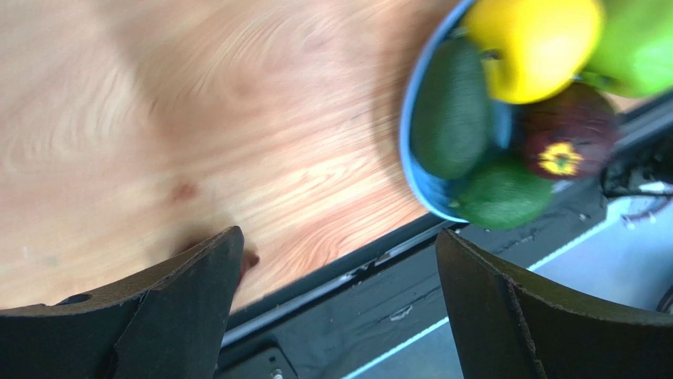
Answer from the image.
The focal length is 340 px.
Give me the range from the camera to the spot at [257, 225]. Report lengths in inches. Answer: Its depth is about 10.1 inches.
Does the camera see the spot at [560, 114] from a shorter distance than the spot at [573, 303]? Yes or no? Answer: No
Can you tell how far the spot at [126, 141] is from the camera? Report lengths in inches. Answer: 7.8 inches, roughly.
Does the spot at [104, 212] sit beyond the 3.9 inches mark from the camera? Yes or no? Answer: Yes
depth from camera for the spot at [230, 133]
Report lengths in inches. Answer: 8.6 inches.
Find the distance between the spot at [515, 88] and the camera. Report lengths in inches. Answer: Its depth is about 8.1 inches.
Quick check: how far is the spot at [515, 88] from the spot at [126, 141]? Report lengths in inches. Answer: About 9.2 inches, straight-line.
